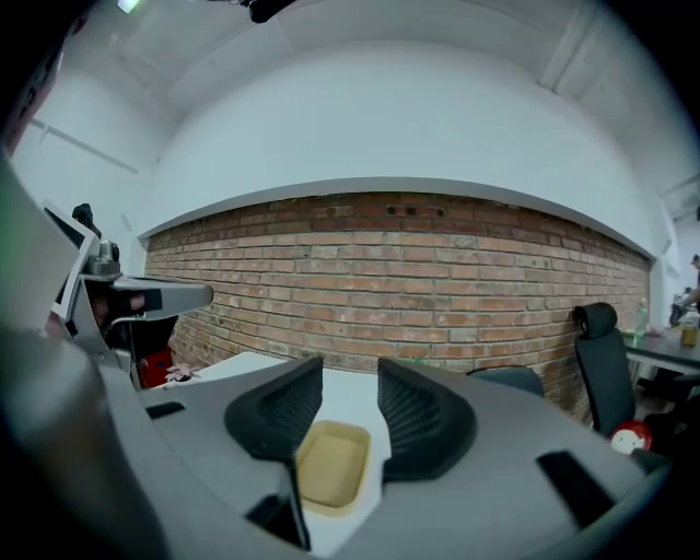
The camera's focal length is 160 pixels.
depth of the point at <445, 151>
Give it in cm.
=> 43.8 cm
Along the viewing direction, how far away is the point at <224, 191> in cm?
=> 59.6 cm
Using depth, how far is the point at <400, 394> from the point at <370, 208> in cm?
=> 62.6 cm
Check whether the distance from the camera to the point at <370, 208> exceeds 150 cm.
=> no
